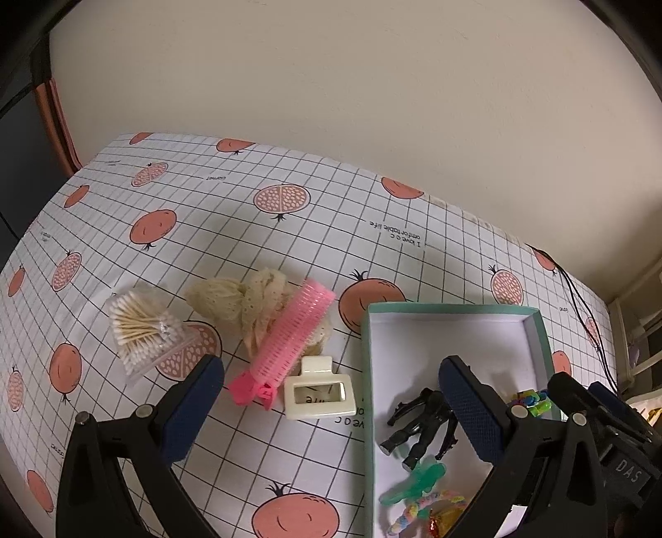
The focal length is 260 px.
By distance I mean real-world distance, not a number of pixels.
The spot at pixel (269, 273) and the spot at pixel (422, 163) are 0.323 m apart.
The range from the camera to the spot at pixel (542, 289) is 0.292 m.
In camera coordinates, the spot at pixel (224, 315) has a depth of 0.174 m.
Of the spot at pixel (213, 268) and the spot at pixel (410, 224), the one farther from the camera is the spot at pixel (410, 224).
distance from the spot at pixel (351, 154) to the spot at pixel (542, 289) is roughly 0.383 m
For the spot at pixel (269, 273) versus the spot at pixel (422, 163), closer to the camera is the spot at pixel (269, 273).
In this image, the depth of the spot at pixel (351, 154) is roughly 0.390 m.
